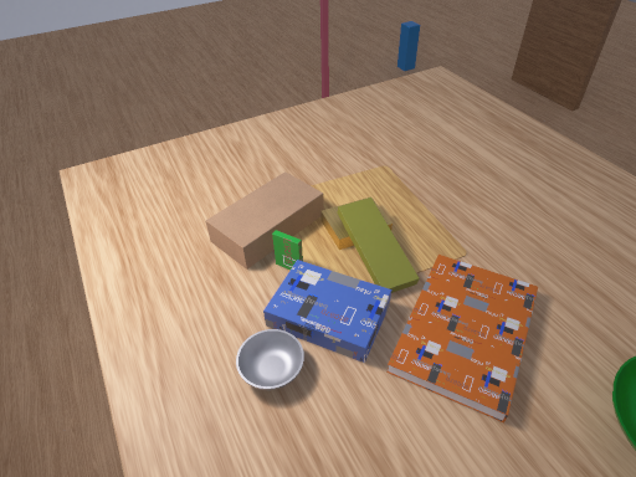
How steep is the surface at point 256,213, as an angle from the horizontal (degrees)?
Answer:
0
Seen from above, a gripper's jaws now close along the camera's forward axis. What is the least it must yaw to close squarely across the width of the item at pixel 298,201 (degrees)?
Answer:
47
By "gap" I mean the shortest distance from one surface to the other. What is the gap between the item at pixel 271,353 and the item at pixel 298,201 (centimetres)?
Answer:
15.0
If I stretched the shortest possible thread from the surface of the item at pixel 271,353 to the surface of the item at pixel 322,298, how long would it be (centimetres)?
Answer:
1.3
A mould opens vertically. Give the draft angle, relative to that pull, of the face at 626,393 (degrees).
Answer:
50
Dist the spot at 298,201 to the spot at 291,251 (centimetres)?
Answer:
12.3
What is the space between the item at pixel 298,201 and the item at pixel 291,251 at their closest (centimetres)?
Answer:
2.6
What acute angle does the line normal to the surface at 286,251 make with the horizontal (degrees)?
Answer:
0
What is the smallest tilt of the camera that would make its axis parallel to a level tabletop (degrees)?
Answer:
44
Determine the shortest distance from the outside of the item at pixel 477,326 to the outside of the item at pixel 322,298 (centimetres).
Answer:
3.3
